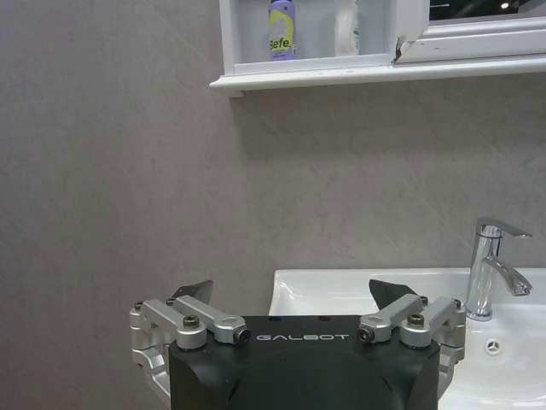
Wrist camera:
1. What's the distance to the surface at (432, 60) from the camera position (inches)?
20.2 in
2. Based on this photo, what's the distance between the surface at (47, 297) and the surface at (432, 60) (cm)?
96.8 cm
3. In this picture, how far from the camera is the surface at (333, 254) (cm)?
71.5 cm
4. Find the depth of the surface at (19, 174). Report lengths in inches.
29.7 in
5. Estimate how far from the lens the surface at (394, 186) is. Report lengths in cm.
67.0 cm
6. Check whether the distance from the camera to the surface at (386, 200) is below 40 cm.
No
